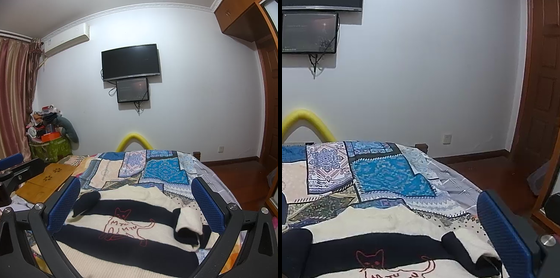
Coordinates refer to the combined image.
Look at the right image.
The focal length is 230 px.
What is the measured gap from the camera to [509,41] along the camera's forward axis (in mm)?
2141

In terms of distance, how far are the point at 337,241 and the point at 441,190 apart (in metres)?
0.42

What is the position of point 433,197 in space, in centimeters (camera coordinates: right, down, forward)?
(4.4, 19.5, 74.6)

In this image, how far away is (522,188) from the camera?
190.1cm

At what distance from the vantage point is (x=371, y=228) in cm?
47.6

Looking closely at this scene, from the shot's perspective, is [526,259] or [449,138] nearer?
[526,259]

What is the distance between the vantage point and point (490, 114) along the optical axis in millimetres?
2318

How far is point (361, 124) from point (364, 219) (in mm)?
1314

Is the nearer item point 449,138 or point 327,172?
point 327,172

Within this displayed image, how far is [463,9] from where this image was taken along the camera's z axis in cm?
179.0

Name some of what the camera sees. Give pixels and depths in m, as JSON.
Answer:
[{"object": "patchwork bedspread", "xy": [351, 177], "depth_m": 0.755}]

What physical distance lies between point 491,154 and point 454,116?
734mm

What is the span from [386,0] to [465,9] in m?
0.74

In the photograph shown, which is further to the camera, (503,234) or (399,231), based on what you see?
(399,231)

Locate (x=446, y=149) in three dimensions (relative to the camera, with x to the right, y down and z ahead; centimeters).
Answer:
(24.7, 10.2, 220.3)

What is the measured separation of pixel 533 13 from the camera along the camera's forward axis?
6.401ft

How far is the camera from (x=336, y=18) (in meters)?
1.31

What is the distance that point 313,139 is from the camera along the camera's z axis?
5.200ft
